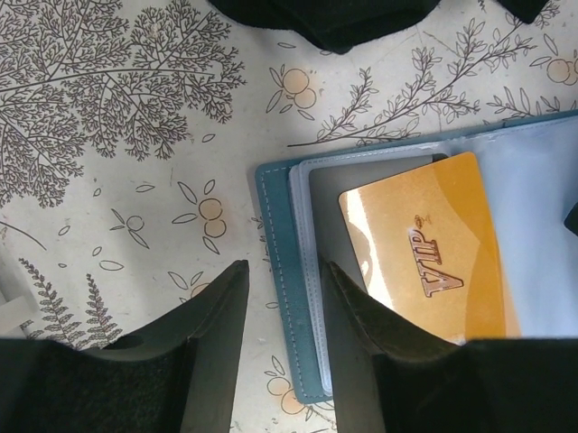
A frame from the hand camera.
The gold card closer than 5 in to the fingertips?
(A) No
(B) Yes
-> (B) Yes
